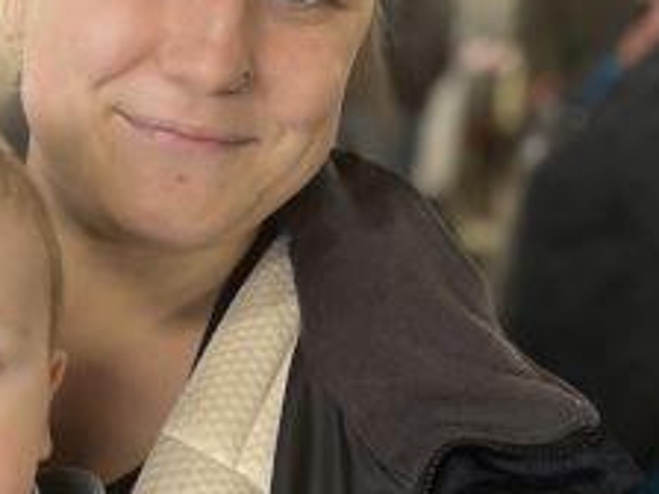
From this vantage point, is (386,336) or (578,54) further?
(578,54)

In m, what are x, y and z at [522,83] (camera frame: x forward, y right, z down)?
(6.81, 0.81, -0.69)

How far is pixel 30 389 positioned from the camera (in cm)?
102

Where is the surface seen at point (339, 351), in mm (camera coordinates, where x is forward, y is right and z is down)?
(1153, 6, 76)

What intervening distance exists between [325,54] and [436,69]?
4.56 metres

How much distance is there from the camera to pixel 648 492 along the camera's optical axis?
2.80 meters

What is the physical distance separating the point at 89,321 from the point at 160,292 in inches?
2.5

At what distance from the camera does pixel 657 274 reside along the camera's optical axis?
260 centimetres

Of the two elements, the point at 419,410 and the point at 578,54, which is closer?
the point at 419,410

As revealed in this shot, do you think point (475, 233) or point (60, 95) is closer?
point (60, 95)

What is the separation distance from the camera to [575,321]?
265 cm

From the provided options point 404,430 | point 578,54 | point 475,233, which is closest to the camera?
point 404,430

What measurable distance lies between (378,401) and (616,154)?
161 cm

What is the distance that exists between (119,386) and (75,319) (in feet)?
0.22

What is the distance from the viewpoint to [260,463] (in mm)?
1094

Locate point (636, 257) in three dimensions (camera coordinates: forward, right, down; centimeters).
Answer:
(261, 49, 2)

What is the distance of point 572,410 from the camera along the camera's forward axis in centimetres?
105

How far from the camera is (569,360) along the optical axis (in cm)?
265

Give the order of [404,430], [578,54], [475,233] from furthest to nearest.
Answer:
[475,233] > [578,54] > [404,430]

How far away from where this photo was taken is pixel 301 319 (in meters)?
1.20

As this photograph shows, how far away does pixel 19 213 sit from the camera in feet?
3.36

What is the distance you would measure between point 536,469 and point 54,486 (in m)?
0.35

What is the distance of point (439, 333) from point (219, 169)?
0.20 meters
